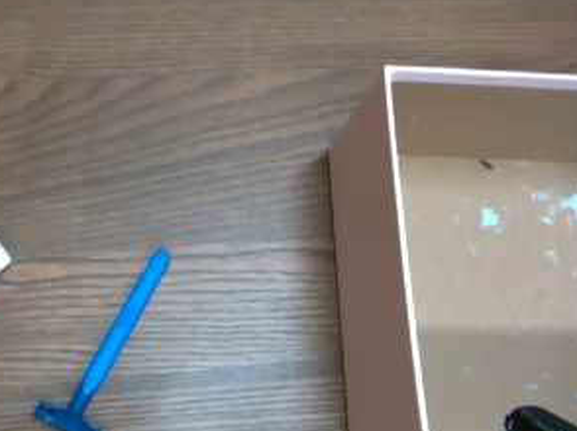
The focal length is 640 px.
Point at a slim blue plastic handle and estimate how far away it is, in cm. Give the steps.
Location: (146, 287)
Edge pixels: (74, 413), (166, 251)
Apparent size = √((166 − 74)² + (413 − 251)²) = 186 px
True size ≈ 10.2 cm
Depth = focal length × true size ÷ apparent size = 640 × 10.2 ÷ 186 = 35.1 cm
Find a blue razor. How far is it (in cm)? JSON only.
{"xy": [67, 418], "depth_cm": 34.1}
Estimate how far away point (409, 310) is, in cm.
27.8
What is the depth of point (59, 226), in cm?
38.5
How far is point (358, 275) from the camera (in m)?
0.35
